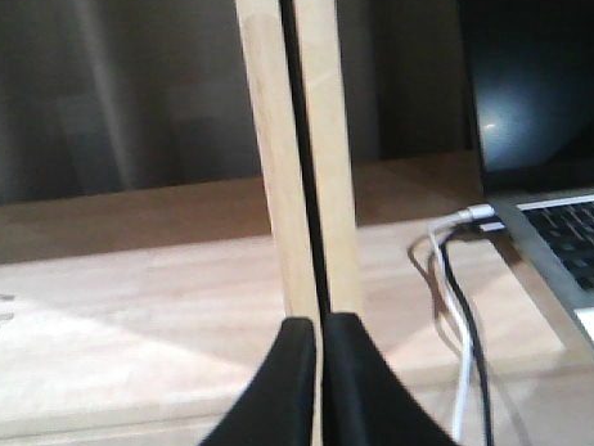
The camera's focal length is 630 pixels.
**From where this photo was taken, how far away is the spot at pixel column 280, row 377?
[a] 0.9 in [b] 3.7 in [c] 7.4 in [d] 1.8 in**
[b]

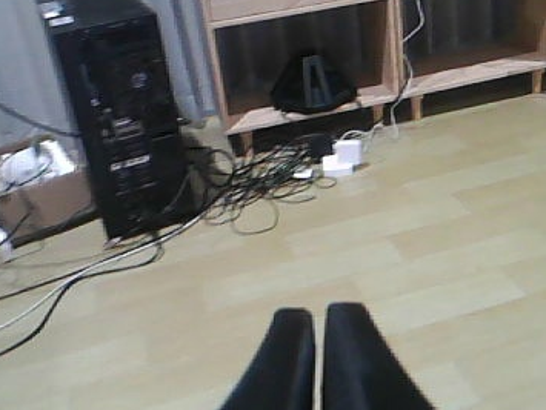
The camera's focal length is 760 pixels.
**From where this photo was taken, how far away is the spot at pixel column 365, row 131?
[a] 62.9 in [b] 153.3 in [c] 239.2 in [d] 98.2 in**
[d]

